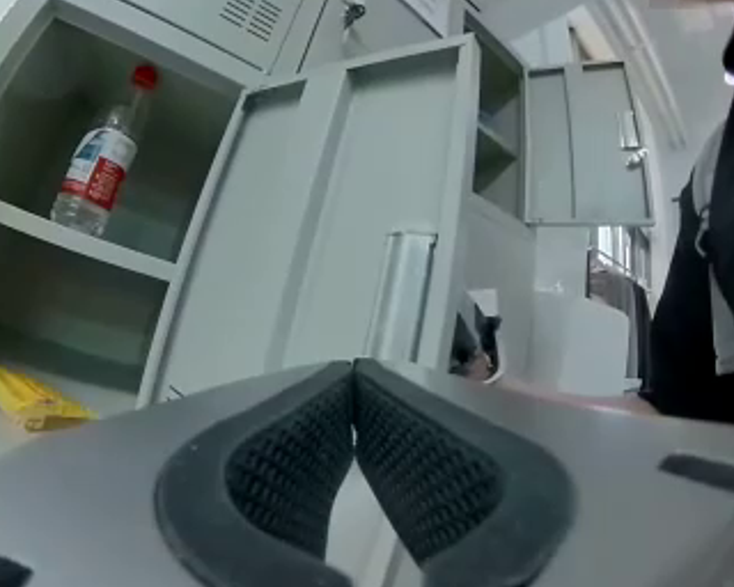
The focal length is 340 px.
the door seen at x=358, y=198 depth value: 226mm
the surface at x=267, y=452 depth (from camera): 79mm
Distance (the surface at x=267, y=452, the door seen at x=358, y=198): 180mm
the surface at x=306, y=276 distance to camera: 241mm
nearer item, the surface at x=308, y=423 vs the surface at x=97, y=218: The surface at x=308, y=423
depth reading for the surface at x=212, y=30: 291mm
the surface at x=51, y=24/the surface at x=113, y=58 closer to camera: The surface at x=51, y=24
